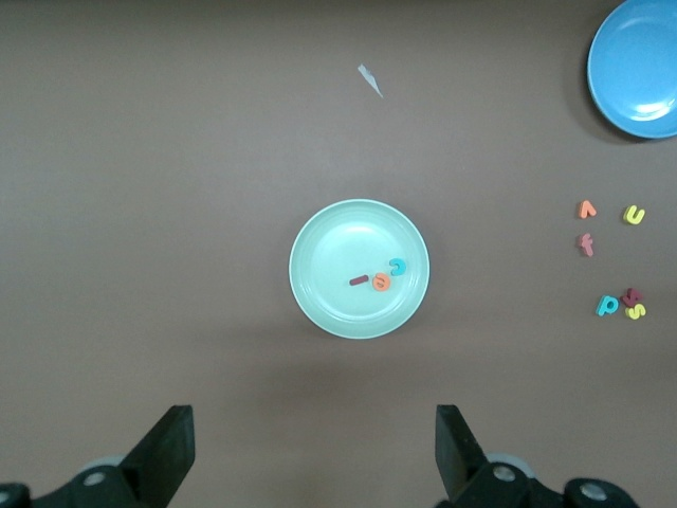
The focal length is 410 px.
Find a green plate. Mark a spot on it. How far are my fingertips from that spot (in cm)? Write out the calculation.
Where the fingertips would meet: pixel (316, 413), depth ≈ 16.4 cm
Green plate: pixel (359, 270), depth ≈ 59.8 cm
Ahead = object depth - fingertip depth = 59.8 - 16.4 = 43.4 cm
Right of the fingertips ≈ 3.6 cm
Down from the fingertips ≈ -4.5 cm
Total distance = √(ahead² + right² + down²) = √(43.4² + 3.6² + (-4.5)²) = 43.8 cm
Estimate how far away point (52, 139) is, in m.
0.578
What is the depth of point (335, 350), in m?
0.609
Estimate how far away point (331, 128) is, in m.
0.585
